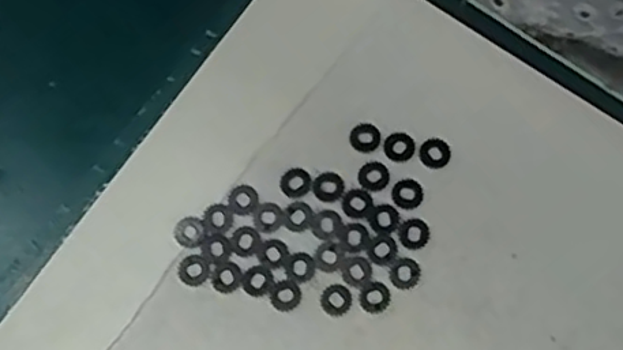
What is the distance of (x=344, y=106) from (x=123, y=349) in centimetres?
11.1

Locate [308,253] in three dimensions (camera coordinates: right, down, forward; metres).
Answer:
(-0.001, 0.027, 0.262)

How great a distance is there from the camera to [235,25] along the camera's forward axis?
0.284m

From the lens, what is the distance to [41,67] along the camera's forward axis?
11.09 inches

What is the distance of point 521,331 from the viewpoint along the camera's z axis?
0.254 m

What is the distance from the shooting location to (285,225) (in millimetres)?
264

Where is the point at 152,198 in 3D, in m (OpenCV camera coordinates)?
(-0.055, 0.008, 0.268)

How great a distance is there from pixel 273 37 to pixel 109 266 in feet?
0.324

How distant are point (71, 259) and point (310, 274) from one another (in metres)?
0.081

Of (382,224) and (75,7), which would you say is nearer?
(382,224)

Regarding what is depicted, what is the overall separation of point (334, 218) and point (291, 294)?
29mm

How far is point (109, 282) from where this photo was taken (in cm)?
26.2

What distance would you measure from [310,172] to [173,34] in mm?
73

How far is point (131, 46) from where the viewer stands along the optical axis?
285 mm

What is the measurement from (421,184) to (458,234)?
0.021 m

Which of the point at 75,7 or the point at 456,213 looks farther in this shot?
the point at 75,7

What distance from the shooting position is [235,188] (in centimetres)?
26.7

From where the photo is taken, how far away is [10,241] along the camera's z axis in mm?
267

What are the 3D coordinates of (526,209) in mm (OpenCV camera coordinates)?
(73, 12, 264)

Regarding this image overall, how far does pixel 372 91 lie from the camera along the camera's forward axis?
0.275 metres
